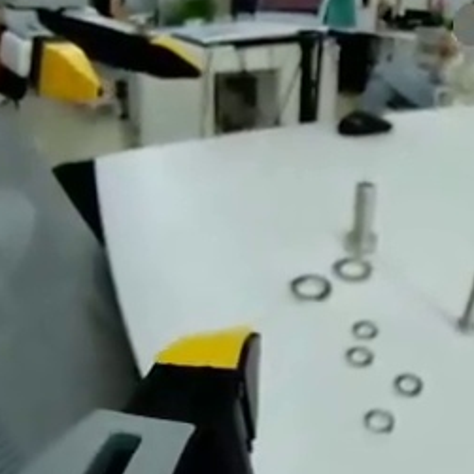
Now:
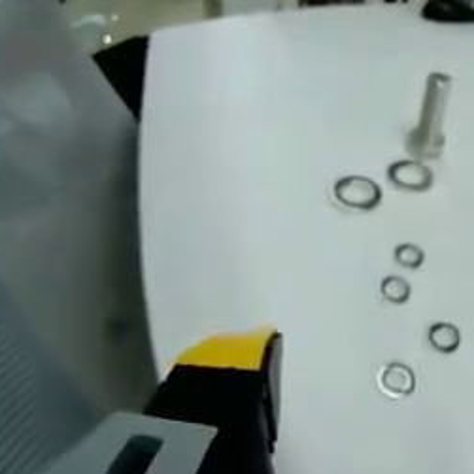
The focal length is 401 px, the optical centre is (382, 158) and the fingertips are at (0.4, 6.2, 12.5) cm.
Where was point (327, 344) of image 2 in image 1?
[313, 404]
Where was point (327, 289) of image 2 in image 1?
[303, 364]
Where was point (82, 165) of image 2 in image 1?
[60, 281]
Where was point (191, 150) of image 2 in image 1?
[158, 267]
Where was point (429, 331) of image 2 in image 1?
[395, 382]
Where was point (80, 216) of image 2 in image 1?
[55, 341]
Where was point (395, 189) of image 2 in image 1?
[342, 281]
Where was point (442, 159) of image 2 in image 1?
[378, 252]
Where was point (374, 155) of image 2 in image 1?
[319, 256]
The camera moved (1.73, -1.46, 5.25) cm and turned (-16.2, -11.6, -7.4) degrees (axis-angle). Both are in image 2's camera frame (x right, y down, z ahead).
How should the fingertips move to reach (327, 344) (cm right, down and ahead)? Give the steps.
In image 1: (313, 404)
Lens distortion: too large to triangulate
Depth by eye ≈ 18.6 cm
Right of the camera ≈ -2.8 cm
Down from the camera ≈ 9.4 cm
From the fingertips = (right, down, depth) - fingertips = (-2.8, 9.4, 18.6) - (0.4, 6.2, 12.5) = (-3.2, 3.2, 6.1) cm
Would closing now pinch that exact spot? no
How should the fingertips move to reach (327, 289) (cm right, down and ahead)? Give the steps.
In image 1: (303, 364)
Lens distortion: too large to triangulate
Depth by eye ≈ 21.2 cm
Right of the camera ≈ -3.1 cm
Down from the camera ≈ 7.2 cm
From the fingertips = (right, down, depth) - fingertips = (-3.1, 7.2, 21.2) - (0.4, 6.2, 12.5) = (-3.5, 1.0, 8.7) cm
Would closing now pinch that exact spot? no
